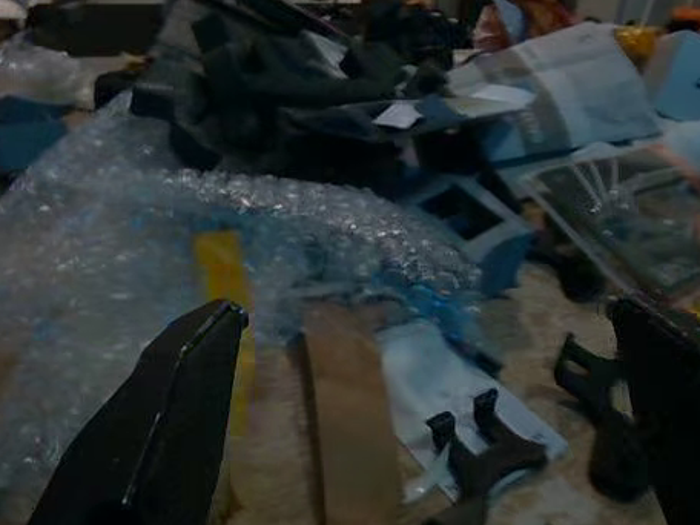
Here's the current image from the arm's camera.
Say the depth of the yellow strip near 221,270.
approximately 22.4 cm
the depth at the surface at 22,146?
approximately 37.2 cm
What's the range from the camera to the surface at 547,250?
approximately 33.8 cm
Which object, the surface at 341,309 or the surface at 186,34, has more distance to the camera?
the surface at 186,34
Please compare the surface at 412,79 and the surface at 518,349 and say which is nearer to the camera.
the surface at 518,349
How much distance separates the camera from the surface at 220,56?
approximately 29.1 cm
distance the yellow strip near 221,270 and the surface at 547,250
approximately 19.1 cm
